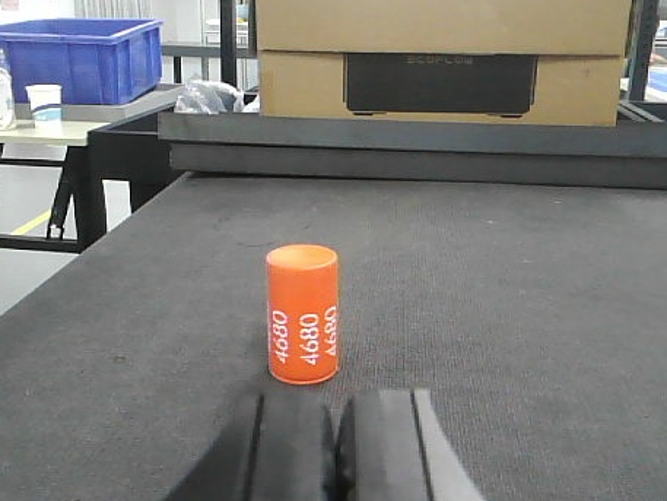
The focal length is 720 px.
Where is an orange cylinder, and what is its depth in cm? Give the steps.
Pixel: (302, 316)
Opposite edges: (301, 244), (305, 384)
Size in the image = sqrt((305 - 301)**2 + (384 - 244)**2) = 140 px
Physical size ~ 8.9 cm
Distance = focal length * physical size / size in the image = 720 * 8.9 / 140 = 45.8 cm
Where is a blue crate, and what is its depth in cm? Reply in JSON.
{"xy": [78, 57], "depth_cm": 157.8}
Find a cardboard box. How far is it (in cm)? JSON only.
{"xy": [441, 31], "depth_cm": 90.7}
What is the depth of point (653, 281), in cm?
62.9
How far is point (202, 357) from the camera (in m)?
0.495
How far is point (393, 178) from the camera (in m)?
0.952
